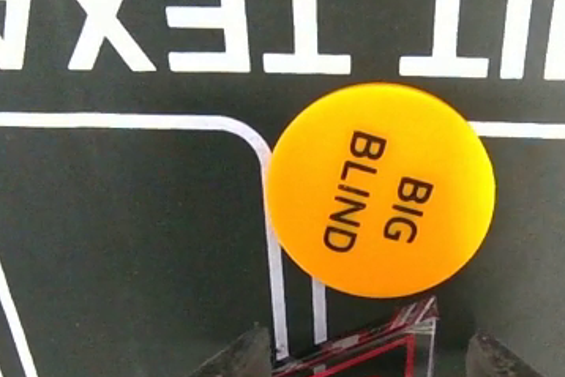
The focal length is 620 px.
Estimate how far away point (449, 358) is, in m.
0.16
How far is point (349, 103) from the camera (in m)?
0.12
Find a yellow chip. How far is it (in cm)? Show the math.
Position in the image: (381, 179)
Edge pixels: (267, 190), (494, 190)
Apparent span = 494 - 267 = 227 px
Real span ≈ 4.8 cm
Depth = focal length × real span / apparent span = 620 × 4.8 / 227 = 13.1 cm
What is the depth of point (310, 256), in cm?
14.0
